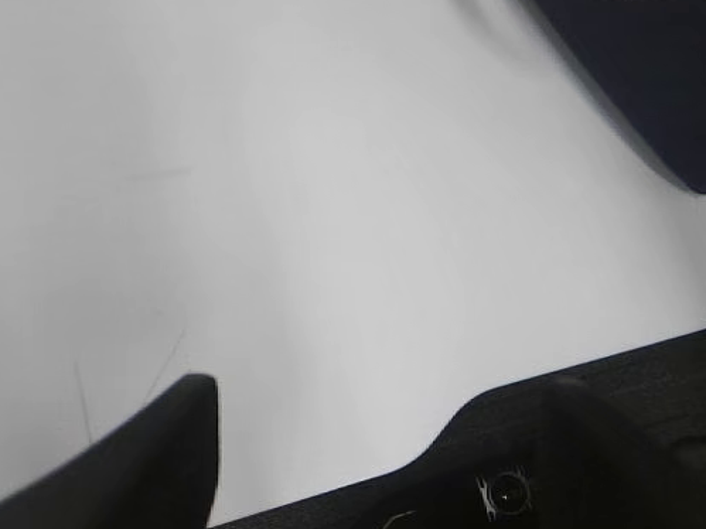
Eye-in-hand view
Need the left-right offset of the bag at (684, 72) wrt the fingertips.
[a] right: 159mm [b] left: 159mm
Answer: a
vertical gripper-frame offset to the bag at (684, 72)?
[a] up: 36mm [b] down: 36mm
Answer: a
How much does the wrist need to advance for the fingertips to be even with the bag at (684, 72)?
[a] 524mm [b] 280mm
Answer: b
